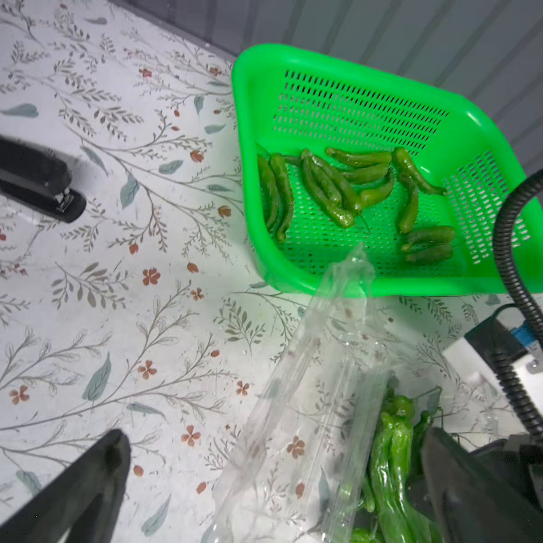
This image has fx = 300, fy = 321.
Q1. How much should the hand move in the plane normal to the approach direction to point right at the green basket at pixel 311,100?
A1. right by 47 millimetres and up by 94 millimetres

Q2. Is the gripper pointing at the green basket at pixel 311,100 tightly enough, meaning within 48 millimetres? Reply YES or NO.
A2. NO

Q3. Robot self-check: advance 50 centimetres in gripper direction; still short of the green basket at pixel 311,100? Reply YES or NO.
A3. NO

